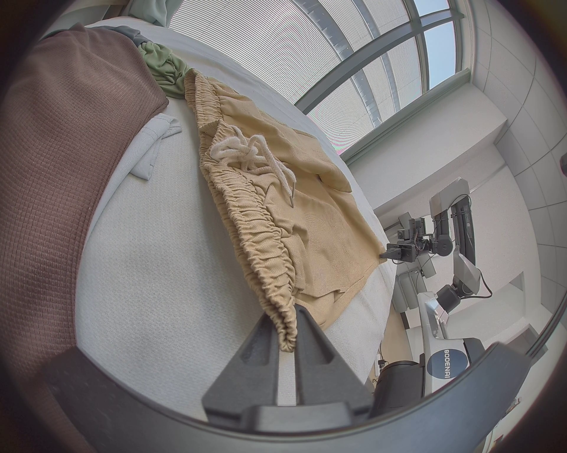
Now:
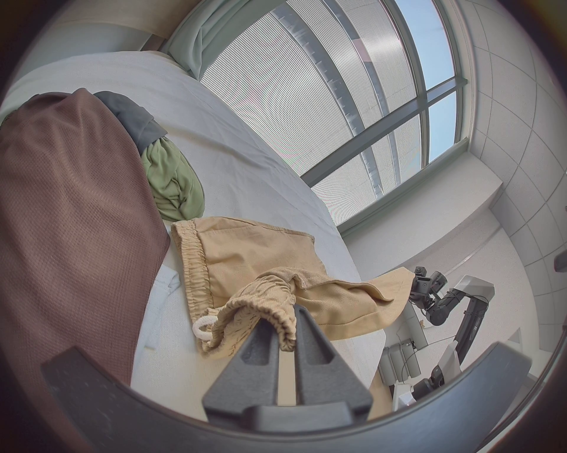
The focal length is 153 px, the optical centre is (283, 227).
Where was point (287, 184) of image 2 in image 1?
[280, 103]
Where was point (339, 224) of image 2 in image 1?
[339, 153]
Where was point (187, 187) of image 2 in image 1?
[182, 66]
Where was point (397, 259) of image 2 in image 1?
[402, 185]
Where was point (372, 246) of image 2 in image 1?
[375, 175]
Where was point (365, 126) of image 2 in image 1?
[354, 49]
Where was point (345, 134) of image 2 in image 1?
[333, 60]
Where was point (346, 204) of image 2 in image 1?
[344, 132]
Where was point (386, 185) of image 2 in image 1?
[384, 111]
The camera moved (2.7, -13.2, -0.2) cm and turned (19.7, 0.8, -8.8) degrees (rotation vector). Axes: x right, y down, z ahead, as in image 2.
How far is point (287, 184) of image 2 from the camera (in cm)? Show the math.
In image 1: (280, 103)
Lens distortion: too large to triangulate
Depth by eye: about 80.0 cm
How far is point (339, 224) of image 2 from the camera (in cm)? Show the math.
In image 1: (339, 153)
Lens distortion: too large to triangulate
Depth by eye: about 224.4 cm
